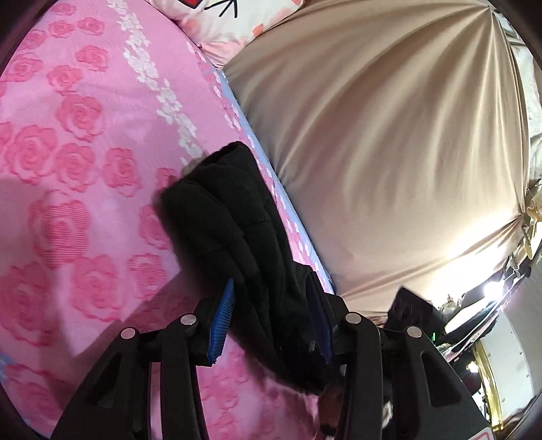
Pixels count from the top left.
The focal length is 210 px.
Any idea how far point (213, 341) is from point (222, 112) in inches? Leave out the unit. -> 15.9
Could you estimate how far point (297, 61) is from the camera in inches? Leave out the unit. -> 17.0
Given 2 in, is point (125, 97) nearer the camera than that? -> nope
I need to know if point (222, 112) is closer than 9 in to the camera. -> nope
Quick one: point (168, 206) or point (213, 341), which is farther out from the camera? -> point (168, 206)
